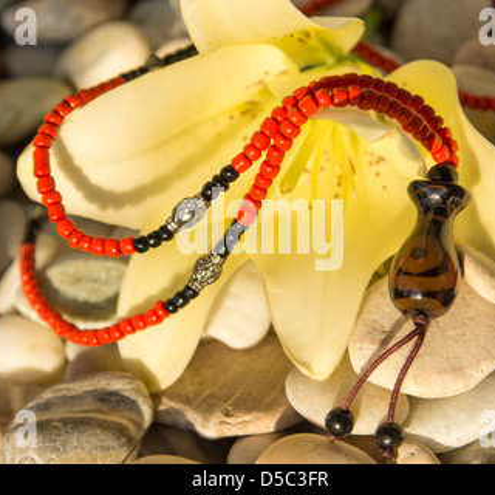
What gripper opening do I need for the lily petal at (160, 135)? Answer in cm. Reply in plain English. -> Around 3.8 cm across.
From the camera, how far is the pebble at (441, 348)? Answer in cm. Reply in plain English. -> It's about 32.2 cm away.
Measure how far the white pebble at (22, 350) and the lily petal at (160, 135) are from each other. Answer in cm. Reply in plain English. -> Looks like 8.7 cm.
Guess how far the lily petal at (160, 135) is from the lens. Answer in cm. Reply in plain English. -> Looks like 33.7 cm.
